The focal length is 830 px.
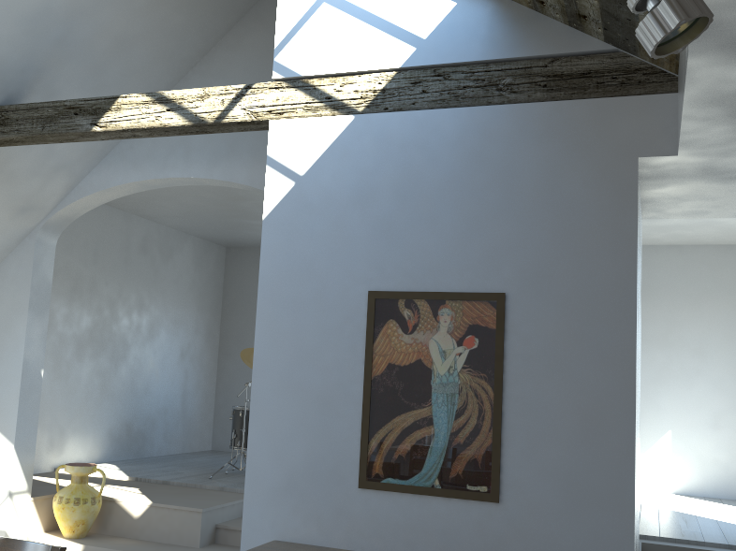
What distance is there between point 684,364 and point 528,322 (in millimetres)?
6501

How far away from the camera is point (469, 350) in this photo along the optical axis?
4.30m

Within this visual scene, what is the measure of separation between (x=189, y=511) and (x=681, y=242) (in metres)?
6.53

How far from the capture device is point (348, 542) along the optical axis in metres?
4.36

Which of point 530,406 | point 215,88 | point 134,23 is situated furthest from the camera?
point 134,23

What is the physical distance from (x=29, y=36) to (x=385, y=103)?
2.46 meters

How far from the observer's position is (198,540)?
6802mm

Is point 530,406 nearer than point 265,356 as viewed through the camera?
Yes

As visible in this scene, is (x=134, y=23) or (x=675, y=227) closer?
(x=134, y=23)

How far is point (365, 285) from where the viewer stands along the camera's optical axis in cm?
453

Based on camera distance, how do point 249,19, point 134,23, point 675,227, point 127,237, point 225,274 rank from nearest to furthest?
1. point 134,23
2. point 249,19
3. point 675,227
4. point 127,237
5. point 225,274

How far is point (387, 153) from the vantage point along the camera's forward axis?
4595mm

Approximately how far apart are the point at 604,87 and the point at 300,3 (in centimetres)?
184

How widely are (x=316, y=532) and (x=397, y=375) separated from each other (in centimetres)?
95

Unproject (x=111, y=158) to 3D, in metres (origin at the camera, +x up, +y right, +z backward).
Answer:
(0.96, -2.10, -6.73)

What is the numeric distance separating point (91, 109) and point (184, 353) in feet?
20.2

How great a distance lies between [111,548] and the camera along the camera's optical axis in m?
6.55

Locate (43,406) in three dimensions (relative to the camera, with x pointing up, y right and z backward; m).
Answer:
(-1.36, -3.36, -8.44)

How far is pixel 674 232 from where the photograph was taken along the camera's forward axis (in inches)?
372

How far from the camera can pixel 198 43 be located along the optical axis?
6.42 meters

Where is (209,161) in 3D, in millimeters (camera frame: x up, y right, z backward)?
(892, -1240, -6434)

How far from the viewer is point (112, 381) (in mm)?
9565

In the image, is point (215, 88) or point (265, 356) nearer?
point (265, 356)
